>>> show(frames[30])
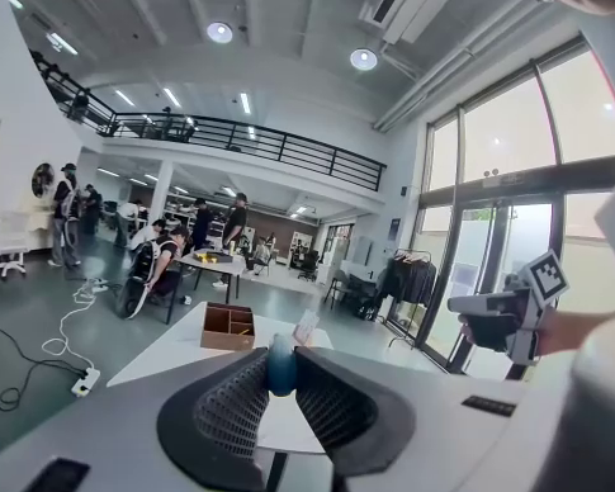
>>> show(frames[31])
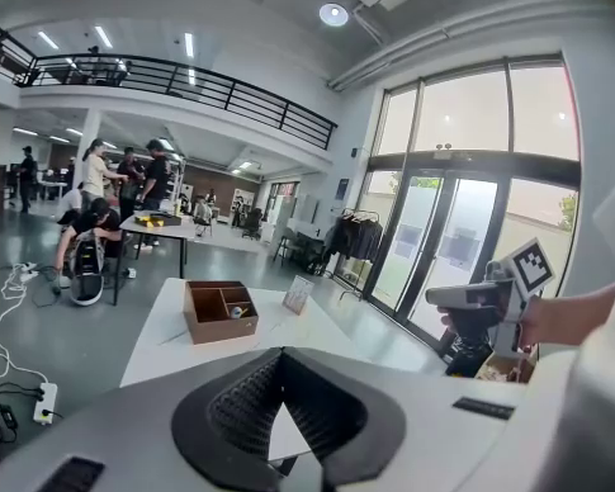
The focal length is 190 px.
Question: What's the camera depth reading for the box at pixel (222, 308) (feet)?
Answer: approximately 1.7 ft

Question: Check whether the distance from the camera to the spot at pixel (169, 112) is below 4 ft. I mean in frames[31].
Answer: no

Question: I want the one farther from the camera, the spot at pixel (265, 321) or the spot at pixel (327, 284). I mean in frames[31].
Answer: the spot at pixel (327, 284)

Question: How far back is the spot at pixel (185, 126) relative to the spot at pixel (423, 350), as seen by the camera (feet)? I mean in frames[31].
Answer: approximately 2.7 ft

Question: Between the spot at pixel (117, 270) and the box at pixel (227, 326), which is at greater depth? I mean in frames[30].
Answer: the spot at pixel (117, 270)

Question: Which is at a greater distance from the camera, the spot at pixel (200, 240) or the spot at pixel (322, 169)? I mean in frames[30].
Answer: the spot at pixel (322, 169)

